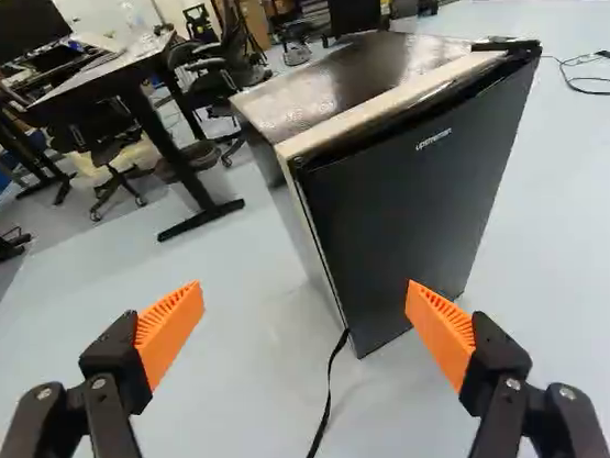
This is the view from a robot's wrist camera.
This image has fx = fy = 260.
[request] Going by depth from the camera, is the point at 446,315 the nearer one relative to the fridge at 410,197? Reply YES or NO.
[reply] YES.
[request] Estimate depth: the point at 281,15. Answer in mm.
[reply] About 4123 mm.
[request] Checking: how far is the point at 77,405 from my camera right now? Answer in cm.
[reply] About 10.1 cm.
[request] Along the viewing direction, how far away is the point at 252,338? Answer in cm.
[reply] About 100.0 cm.
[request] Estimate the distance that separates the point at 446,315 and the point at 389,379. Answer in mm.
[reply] About 816 mm.
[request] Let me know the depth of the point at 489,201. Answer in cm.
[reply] About 64.3 cm.
